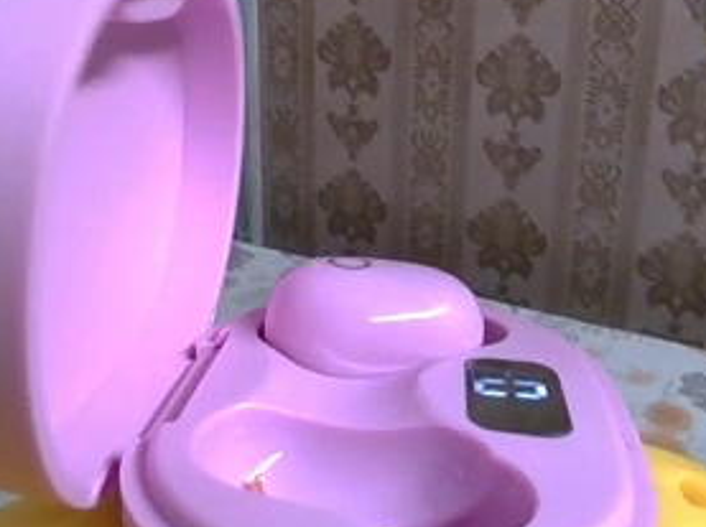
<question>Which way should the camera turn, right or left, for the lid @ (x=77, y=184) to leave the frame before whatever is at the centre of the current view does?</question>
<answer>right</answer>
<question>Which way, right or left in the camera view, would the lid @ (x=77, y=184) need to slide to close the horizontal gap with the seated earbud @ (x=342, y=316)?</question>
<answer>right</answer>
